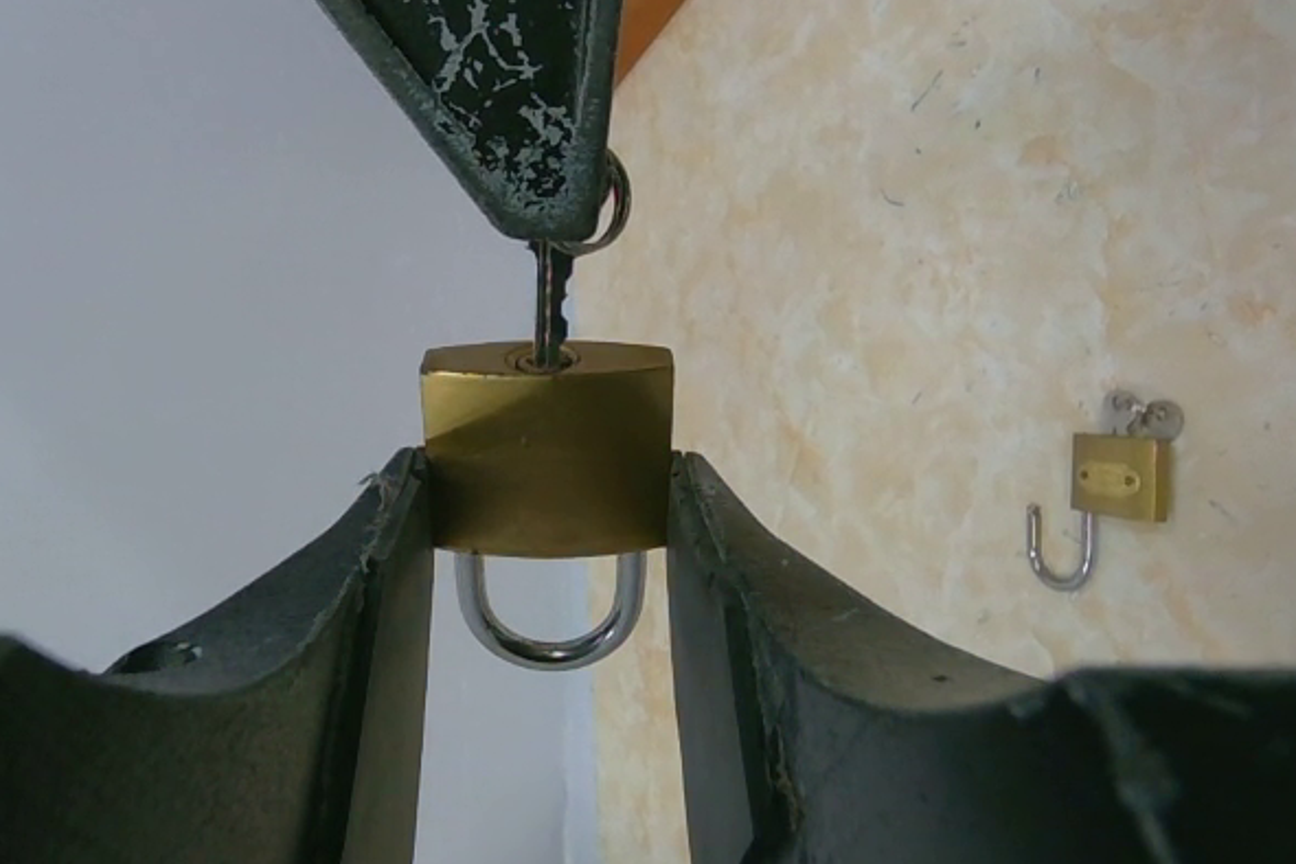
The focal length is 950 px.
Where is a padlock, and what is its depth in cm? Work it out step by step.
Pixel: (542, 437)
Edges: (426, 450), (669, 450)
Span in the image = 669 - 426 = 243 px
Physical span ≈ 3.5 cm
Depth = focal length × physical span / span in the image = 950 × 3.5 / 243 = 13.7 cm
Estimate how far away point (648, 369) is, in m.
0.133
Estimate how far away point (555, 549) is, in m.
0.143
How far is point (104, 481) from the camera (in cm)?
63.3
